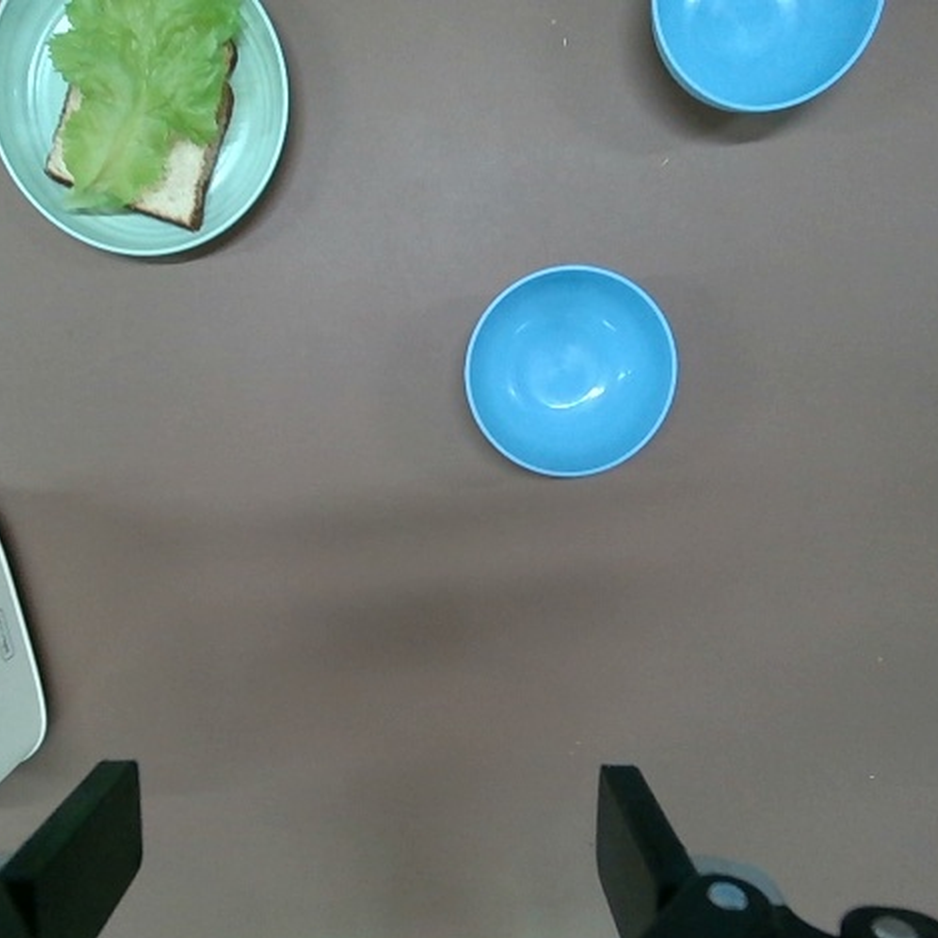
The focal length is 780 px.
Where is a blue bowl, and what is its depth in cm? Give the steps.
Position in the image: (573, 359)
Edge pixels: (524, 464), (618, 276)
Apparent size = sqrt((618 - 524)^2 + (464 - 276)^2) = 210 px
Actual size: about 13.5 cm
Depth = focal length * actual size / apparent size = 780 * 13.5 / 210 = 50.1 cm
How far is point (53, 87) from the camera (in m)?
0.51
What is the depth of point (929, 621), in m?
0.57
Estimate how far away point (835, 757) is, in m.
0.59
